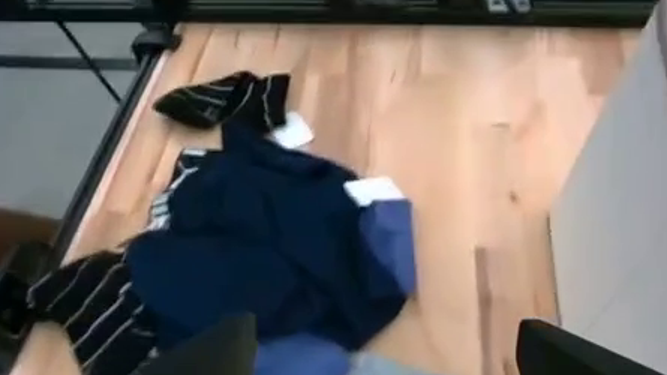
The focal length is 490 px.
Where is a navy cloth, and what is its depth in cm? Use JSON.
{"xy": [260, 251], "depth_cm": 38.1}
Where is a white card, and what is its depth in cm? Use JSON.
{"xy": [373, 189], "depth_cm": 44.9}
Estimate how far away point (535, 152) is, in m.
0.48
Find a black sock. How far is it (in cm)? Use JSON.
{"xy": [243, 98], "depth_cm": 52.1}
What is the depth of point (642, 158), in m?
0.26
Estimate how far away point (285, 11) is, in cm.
61.3
